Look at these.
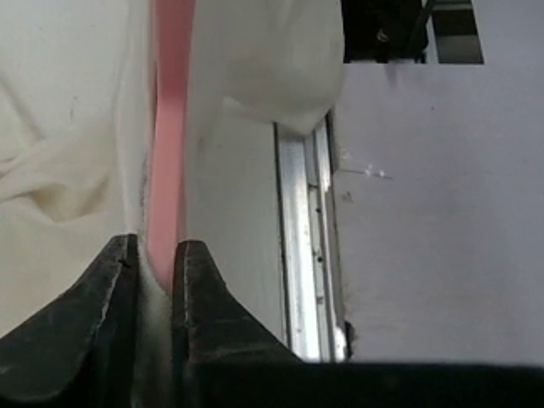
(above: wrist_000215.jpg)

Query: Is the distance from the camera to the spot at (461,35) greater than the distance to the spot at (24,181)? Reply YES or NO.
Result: YES
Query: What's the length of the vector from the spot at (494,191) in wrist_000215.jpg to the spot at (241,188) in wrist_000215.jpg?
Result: 18.6 centimetres
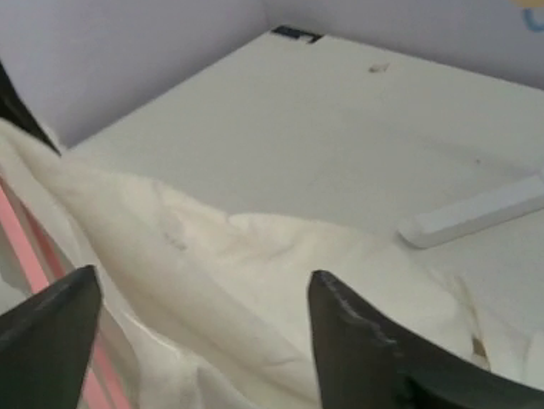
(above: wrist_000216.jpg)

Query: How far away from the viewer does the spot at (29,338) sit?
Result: 9.9 centimetres
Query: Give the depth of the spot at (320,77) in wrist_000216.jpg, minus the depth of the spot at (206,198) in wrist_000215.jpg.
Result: 39.1 centimetres
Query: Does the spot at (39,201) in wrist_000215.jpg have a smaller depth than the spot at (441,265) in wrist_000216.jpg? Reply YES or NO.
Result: YES
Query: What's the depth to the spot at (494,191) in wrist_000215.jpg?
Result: 50.9 centimetres
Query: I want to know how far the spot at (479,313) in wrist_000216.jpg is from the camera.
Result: 47.8 centimetres
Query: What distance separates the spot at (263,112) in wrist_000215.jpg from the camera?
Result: 50.8 centimetres
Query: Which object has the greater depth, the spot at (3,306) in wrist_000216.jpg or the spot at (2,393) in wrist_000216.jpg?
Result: the spot at (3,306) in wrist_000216.jpg
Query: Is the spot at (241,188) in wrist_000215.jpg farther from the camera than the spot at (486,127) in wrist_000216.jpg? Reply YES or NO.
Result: NO
